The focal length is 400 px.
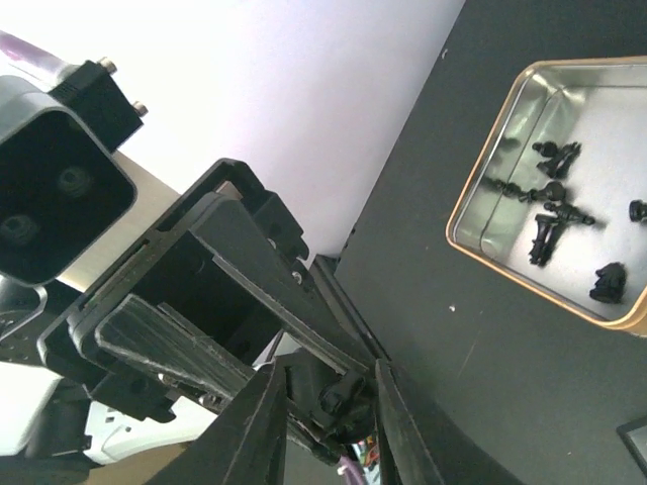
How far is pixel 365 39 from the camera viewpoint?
0.60 m

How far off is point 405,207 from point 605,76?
0.27 meters

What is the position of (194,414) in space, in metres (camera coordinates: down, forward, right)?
(0.173, 0.398, -0.126)

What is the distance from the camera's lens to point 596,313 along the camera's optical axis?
30.9cm

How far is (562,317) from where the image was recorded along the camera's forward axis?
0.34 meters

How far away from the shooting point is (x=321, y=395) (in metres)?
0.10

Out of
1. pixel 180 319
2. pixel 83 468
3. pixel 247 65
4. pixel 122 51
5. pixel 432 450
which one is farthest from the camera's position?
pixel 247 65

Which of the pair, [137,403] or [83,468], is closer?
[137,403]

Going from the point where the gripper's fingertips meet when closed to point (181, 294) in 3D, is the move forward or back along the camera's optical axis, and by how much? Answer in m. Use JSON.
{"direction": "forward", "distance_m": 0.036}

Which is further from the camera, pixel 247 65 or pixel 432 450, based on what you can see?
pixel 247 65

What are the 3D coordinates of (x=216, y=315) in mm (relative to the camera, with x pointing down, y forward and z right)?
(25, 136, -35)

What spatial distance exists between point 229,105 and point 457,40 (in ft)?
1.10

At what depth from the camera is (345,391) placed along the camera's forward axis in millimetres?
100

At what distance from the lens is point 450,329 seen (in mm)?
435

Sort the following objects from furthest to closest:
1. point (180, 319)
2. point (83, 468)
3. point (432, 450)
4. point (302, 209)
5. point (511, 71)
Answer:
1. point (302, 209)
2. point (511, 71)
3. point (83, 468)
4. point (180, 319)
5. point (432, 450)

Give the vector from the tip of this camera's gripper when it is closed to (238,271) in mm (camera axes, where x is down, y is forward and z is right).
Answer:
(-25, 27, -28)

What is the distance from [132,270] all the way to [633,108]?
1.281 ft

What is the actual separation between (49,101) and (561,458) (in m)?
0.39

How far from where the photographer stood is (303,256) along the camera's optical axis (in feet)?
0.60

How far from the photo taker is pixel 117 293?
5.12 inches

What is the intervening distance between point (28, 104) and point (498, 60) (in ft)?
1.65

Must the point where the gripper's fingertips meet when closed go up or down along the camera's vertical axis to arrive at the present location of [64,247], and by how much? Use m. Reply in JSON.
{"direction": "up", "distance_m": 0.032}

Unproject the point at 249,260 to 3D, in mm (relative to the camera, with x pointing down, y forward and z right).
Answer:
(5, 126, -22)

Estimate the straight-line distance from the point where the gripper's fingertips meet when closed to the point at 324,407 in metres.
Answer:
0.01

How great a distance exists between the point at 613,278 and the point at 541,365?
95 mm

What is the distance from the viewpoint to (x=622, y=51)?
0.34 m

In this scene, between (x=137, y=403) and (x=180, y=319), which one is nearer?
(x=180, y=319)
